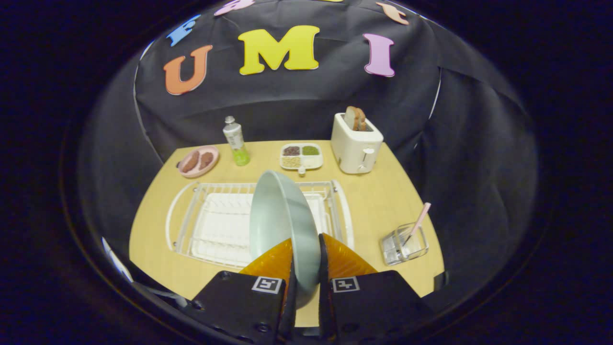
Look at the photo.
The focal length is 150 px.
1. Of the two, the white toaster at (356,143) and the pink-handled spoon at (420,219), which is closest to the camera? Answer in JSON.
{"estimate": "pink-handled spoon"}
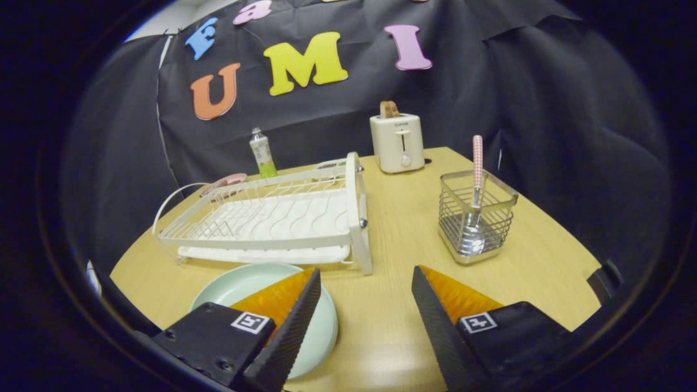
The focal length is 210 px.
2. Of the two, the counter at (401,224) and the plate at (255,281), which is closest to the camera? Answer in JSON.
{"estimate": "plate"}
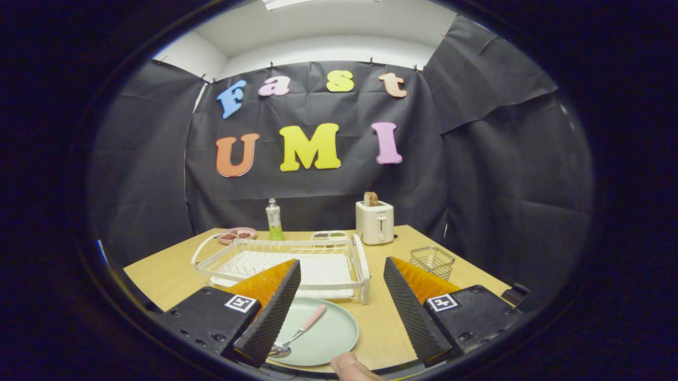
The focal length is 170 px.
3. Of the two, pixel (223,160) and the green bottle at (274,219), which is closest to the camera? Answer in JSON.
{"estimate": "green bottle at (274,219)"}
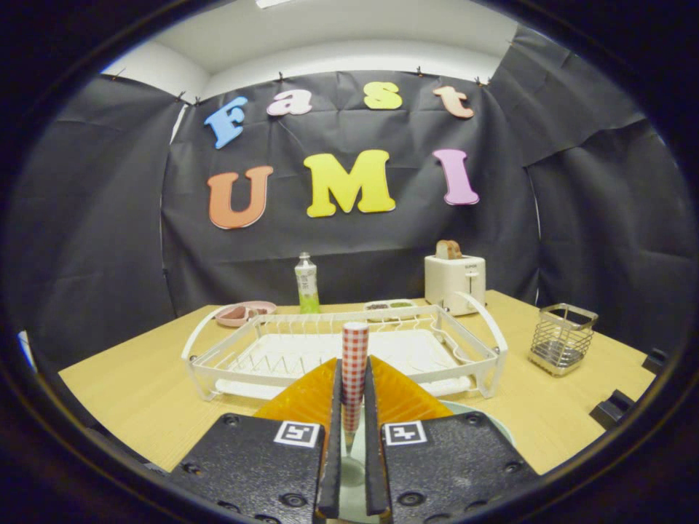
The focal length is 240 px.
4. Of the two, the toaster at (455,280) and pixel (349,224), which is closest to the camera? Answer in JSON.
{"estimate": "toaster at (455,280)"}
